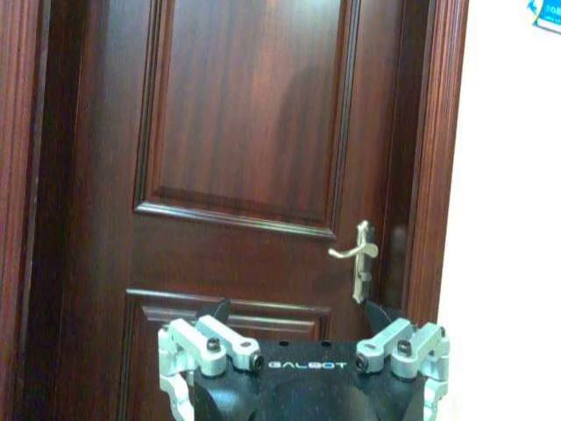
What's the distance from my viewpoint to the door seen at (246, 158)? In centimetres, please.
about 58.7 centimetres
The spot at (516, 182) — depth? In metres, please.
about 0.594 metres
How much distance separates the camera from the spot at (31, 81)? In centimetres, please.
about 43.8 centimetres
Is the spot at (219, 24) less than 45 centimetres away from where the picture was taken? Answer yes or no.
no
